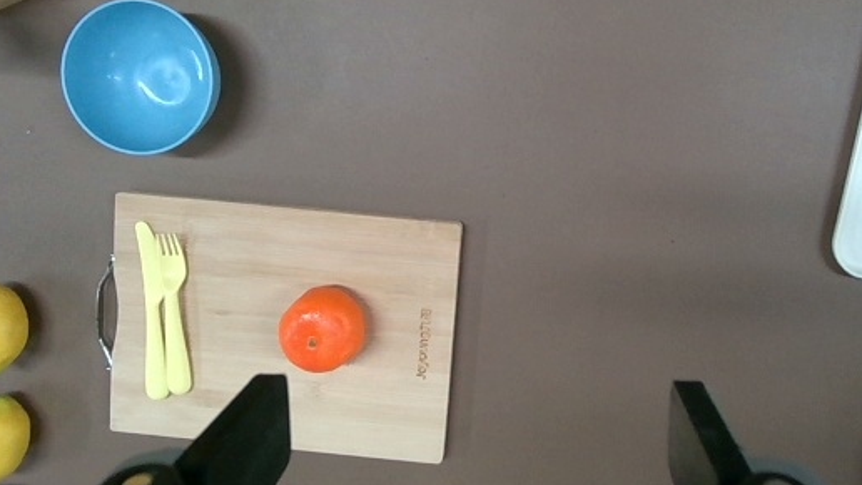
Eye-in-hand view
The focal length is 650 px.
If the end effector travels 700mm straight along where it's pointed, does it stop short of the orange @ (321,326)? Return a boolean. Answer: false
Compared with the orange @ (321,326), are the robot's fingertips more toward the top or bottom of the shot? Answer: bottom
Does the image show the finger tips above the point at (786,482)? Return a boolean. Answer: true
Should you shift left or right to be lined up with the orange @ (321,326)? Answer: left
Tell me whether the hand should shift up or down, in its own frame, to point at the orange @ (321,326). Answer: down
